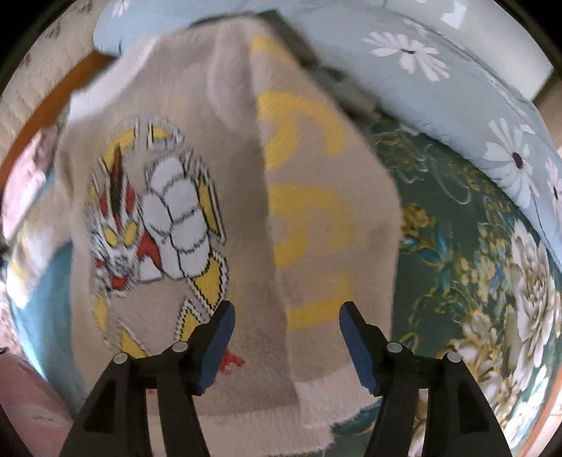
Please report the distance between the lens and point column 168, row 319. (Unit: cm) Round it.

17 centimetres.

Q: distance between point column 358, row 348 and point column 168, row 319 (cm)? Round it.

17 centimetres.

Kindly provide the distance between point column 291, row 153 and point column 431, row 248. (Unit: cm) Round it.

18 centimetres.

